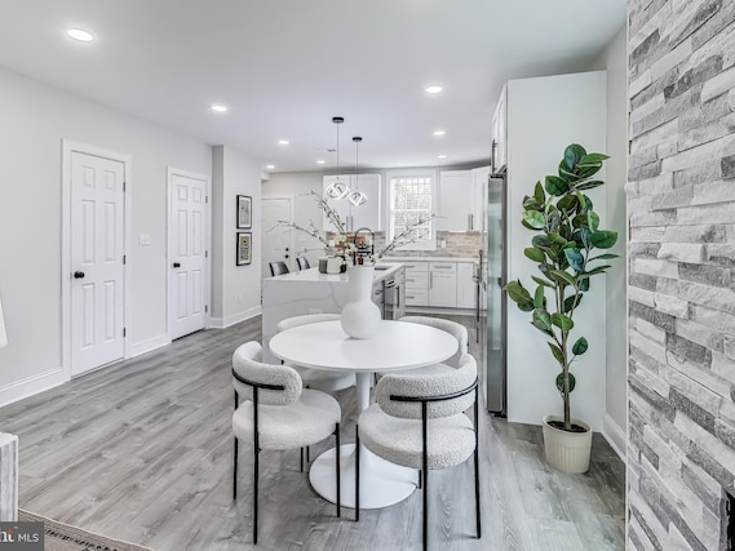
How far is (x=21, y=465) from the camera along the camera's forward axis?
2415 mm

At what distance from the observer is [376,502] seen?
205 cm

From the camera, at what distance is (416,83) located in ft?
11.5

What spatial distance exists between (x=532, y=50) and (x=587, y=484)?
8.93 ft

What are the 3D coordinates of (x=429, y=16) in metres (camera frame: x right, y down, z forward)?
(0.36, -1.51, 2.47)

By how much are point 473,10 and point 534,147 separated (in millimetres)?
918

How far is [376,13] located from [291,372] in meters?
2.06

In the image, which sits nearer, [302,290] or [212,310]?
[302,290]

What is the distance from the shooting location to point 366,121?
466cm

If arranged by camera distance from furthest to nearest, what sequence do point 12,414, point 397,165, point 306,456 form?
point 397,165, point 12,414, point 306,456

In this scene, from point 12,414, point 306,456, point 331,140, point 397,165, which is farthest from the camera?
point 397,165

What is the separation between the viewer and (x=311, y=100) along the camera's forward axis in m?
3.91

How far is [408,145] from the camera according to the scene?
19.1 ft

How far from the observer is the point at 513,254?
2.89 meters

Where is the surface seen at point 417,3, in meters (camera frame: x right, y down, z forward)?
(0.28, -1.50, 2.35)

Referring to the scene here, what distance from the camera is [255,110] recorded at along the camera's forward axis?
4224 millimetres

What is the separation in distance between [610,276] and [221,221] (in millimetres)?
4925

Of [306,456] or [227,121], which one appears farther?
[227,121]

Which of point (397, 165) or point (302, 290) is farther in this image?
point (397, 165)

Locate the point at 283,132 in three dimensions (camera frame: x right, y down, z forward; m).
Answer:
(-1.00, -1.71, 5.09)

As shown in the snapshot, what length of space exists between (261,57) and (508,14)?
1660 millimetres

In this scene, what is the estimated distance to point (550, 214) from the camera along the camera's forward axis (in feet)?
8.04

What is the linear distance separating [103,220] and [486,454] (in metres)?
4.03
